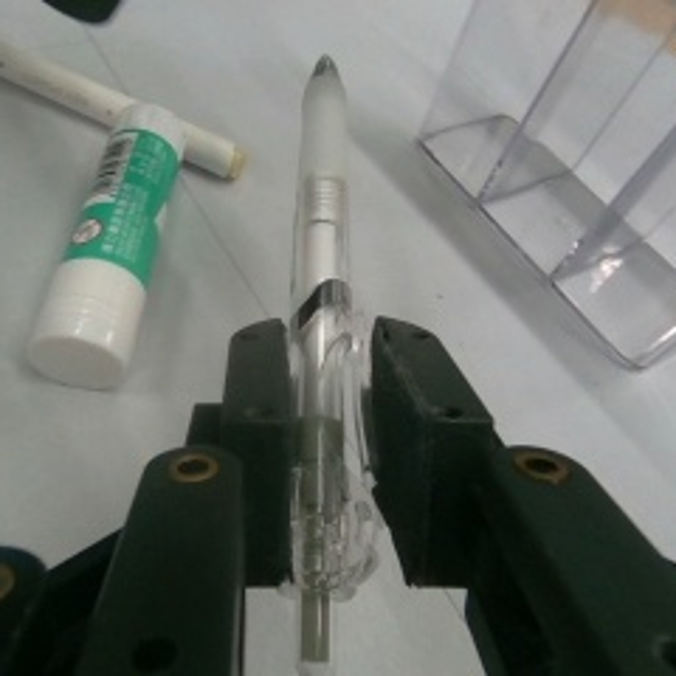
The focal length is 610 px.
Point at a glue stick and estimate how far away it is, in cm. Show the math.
Position in the image: (91, 314)
Endpoints: (73, 234), (154, 258)
Size in the image = sqrt((154 - 73)^2 + (258 - 234)^2) = 84 px
Physical size ≈ 2.3 cm
Depth = focal length * physical size / size in the image = 610 * 2.3 / 84 = 16.7 cm
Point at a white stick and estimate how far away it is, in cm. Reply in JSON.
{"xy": [40, 77], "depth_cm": 22.7}
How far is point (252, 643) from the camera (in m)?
0.14
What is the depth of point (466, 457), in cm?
6.9
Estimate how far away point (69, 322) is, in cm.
15.1
